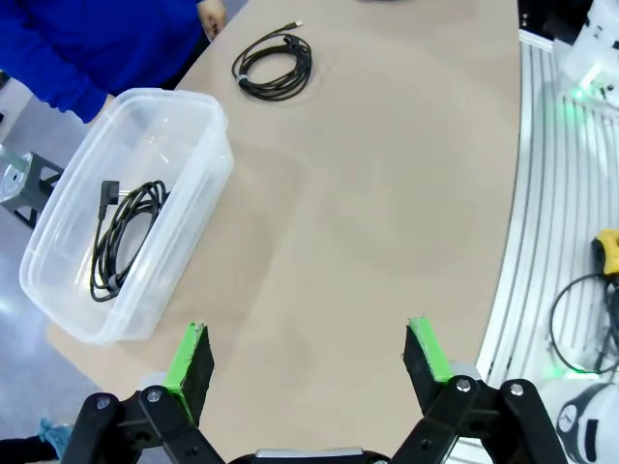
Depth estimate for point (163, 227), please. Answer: About 355 mm
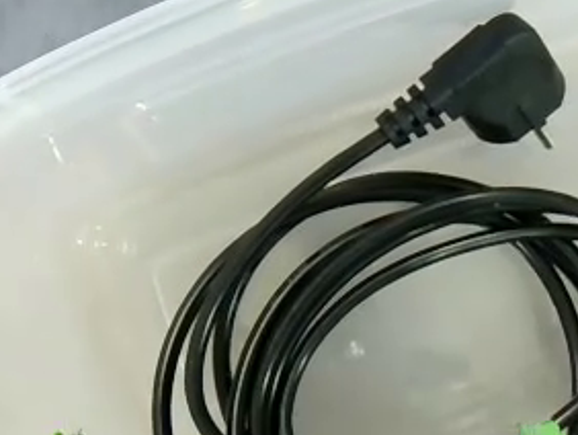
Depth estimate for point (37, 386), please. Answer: About 229 mm
